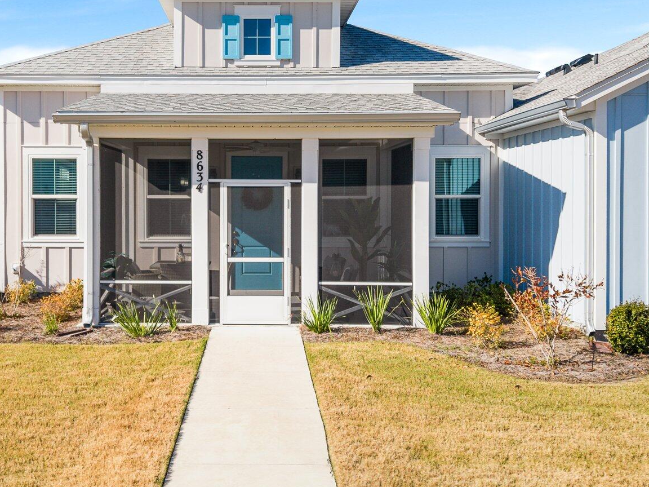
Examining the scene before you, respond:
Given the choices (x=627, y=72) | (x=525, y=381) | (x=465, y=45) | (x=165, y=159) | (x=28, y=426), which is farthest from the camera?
(x=465, y=45)

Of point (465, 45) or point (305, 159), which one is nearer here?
point (305, 159)

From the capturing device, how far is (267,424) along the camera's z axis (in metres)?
6.57

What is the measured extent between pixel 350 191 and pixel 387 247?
0.98m

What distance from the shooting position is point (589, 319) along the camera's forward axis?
10.0m

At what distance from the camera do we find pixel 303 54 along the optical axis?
13.9 meters

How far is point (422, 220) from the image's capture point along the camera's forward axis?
10782 millimetres

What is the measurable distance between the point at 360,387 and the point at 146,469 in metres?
2.82

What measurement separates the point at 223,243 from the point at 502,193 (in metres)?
5.22

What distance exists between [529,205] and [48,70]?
331 inches

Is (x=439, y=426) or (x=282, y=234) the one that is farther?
(x=282, y=234)

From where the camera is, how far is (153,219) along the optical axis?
11.3 meters

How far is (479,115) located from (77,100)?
7055 mm

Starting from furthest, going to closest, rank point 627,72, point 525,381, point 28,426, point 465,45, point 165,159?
point 465,45 → point 165,159 → point 627,72 → point 525,381 → point 28,426

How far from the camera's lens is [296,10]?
45.6ft

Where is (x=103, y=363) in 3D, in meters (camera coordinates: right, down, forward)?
(-2.57, 1.40, 8.60)

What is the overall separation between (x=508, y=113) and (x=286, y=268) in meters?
4.53

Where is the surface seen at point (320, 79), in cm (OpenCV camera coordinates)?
(-8, -287, 1342)

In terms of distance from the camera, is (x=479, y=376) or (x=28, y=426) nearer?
(x=28, y=426)

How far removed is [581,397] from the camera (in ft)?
24.8

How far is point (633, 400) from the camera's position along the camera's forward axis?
7472mm

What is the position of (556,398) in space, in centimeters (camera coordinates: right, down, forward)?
(225, 151, 749)

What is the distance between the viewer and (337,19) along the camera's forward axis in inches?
550
